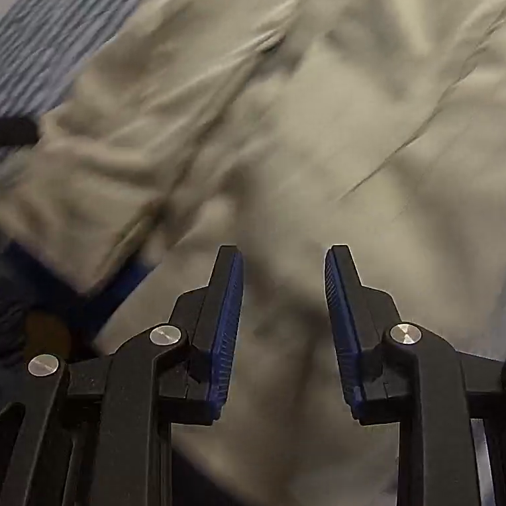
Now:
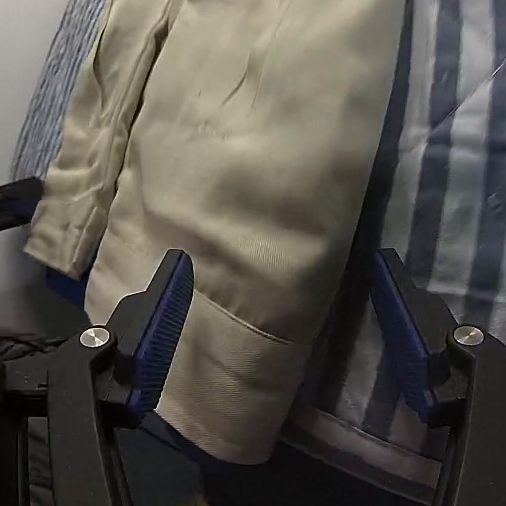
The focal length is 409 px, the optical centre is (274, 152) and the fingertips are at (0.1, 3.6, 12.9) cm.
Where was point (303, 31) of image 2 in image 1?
[478, 173]
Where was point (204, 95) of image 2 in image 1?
[338, 162]
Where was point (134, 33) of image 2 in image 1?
[208, 20]
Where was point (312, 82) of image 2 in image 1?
[483, 227]
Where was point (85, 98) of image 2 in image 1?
[125, 63]
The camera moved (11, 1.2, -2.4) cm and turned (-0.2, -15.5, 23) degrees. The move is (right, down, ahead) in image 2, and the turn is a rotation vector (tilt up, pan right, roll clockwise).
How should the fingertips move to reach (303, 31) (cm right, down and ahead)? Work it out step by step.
Same point in image 1: (478, 173)
Lens distortion: large, but it has little effect on this depth
With the camera's turn undone = (478, 173) rotated by (0.2, 15.5, -23) degrees = (629, 53)
Shift in x = 629 - 303 = 326 px
Pixels from centre = 629 - 274 = 355 px
Depth = (focal length * move right - pixels from centre * move ahead) / shift = (409 * 11 - 355 * (-2.4)) / 326 = (4499 - (-852)) / 326 = 5351 / 326 = 16.4 cm
Right of the camera ≈ 1.2 cm
Down from the camera ≈ -5.0 cm
Offset = (right, down, depth) - fingertips = (1.2, -5.0, 16.4) - (0.1, 3.6, 12.9) = (1.1, -8.6, 3.5) cm
Would closing now pinch that exact spot? no
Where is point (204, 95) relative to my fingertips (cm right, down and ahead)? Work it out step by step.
Same point in image 1: (338, 162)
Lens distortion: small
With the camera's turn undone = (338, 162) rotated by (0.2, 15.5, -23) degrees = (455, 110)
Shift in x = 455 - 204 = 251 px
Pixels from centre = 455 - 274 = 181 px
Depth = (focal length * move right - pixels from centre * move ahead) / shift = (409 * 11 - 181 * (-2.4)) / 251 = (4499 - (-434.4)) / 251 = 4933.4 / 251 = 19.7 cm
Right of the camera = (x - centre x) * depth / focal length = (204 - 274) * 19.7 / 409 = -3.4 cm
Down from the camera = (y - centre y) * depth / focal length = (95 - 152) * 19.7 / 409 = -2.7 cm
Offset = (right, down, depth) - fingertips = (-3.4, -2.7, 19.7) - (0.1, 3.6, 12.9) = (-3.5, -6.3, 6.8) cm
Would closing now pinch that exact spot? no
